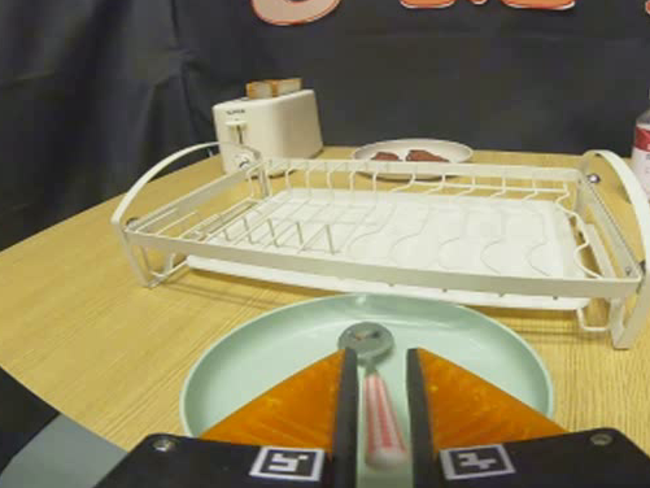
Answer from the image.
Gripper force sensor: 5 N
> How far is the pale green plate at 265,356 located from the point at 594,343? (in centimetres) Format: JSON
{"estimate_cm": 22.7}
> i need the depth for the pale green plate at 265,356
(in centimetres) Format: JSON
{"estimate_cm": 27.2}
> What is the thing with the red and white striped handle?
It looks like a small spoon with a metal head.
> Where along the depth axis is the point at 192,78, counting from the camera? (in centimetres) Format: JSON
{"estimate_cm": 102.3}
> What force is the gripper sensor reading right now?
5 N
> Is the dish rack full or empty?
The dish rack is empty.
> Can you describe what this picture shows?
A gripper with orange fingers reaches toward a striped-handled utensil on a pale green plate, with a white dish rack, a toaster and another plate behind it on a wooden table.
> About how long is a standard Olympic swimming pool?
An Olympic swimming pool is 50 metres long.
